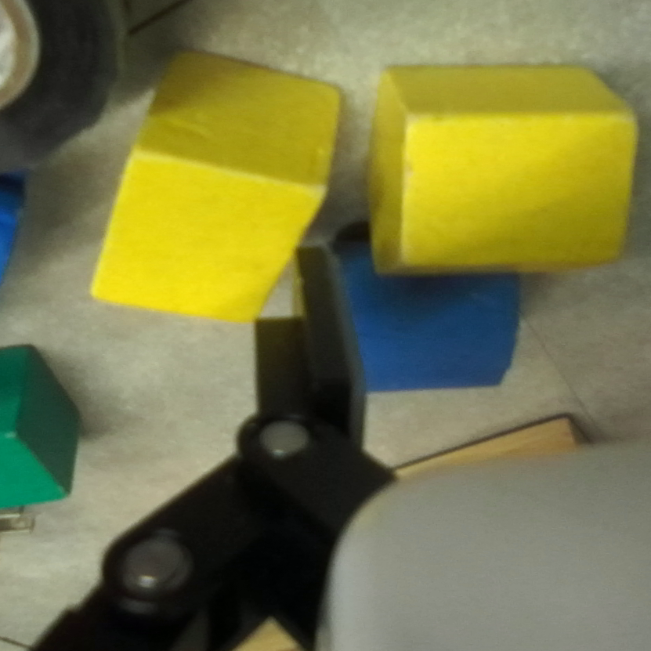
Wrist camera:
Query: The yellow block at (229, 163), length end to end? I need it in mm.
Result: Around 49mm long.
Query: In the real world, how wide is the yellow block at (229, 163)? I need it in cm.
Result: Roughly 3.3cm.
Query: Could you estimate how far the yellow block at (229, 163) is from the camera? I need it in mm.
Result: Maybe 138mm.
